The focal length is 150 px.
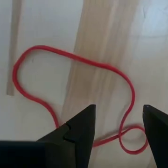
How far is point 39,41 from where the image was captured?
11.0 cm

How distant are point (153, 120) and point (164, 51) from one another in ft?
0.182

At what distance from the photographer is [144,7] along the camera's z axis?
0.322ft

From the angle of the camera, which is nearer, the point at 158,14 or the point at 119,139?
the point at 158,14

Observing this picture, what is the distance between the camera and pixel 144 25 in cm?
10.1

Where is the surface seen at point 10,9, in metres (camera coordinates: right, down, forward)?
(-0.047, -0.048, 0.105)

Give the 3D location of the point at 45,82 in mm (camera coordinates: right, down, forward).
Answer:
(-28, -1, 118)

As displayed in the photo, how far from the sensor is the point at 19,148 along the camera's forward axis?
0.037 meters

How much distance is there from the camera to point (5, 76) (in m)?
0.119

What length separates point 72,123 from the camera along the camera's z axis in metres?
0.076

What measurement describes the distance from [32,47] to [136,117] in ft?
0.318

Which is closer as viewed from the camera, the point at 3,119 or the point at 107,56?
the point at 107,56

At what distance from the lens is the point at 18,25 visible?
10.7 cm

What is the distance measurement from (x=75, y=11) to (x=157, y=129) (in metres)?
0.089

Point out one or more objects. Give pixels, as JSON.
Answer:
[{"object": "thin red rubber band", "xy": [42, 47]}]

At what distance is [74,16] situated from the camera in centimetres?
10.3

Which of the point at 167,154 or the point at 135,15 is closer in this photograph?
the point at 167,154

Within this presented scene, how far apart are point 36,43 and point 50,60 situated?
15 mm
